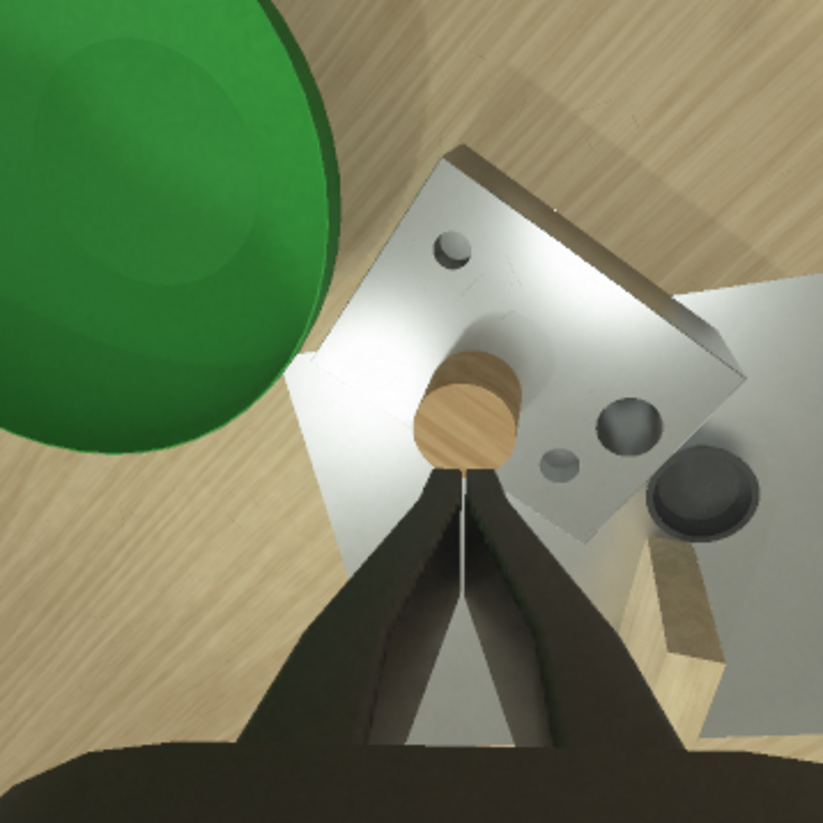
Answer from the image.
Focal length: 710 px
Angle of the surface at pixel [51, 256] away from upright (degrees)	62 degrees
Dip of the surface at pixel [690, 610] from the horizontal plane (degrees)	90 degrees
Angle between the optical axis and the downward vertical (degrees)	28 degrees
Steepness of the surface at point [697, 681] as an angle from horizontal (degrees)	0 degrees
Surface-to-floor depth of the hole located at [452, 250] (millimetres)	20 mm
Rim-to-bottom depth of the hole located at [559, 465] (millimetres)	15 mm
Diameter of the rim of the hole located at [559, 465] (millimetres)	19 mm
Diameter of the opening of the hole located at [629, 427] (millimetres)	30 mm
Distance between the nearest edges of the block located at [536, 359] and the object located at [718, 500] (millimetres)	23 mm
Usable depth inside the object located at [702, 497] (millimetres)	11 mm
